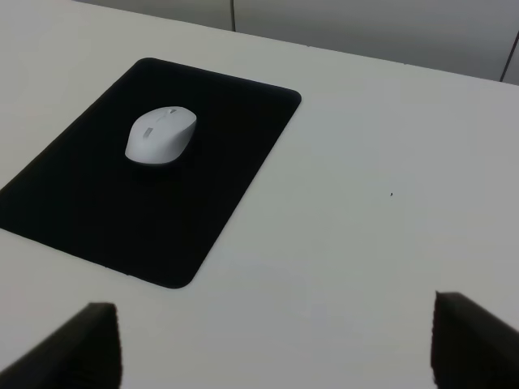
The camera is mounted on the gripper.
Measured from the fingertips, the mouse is 44 cm away.
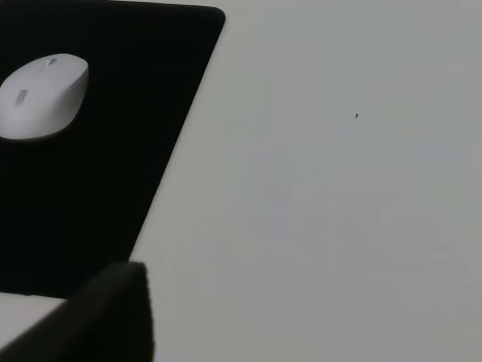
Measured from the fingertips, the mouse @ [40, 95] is 45 cm away.
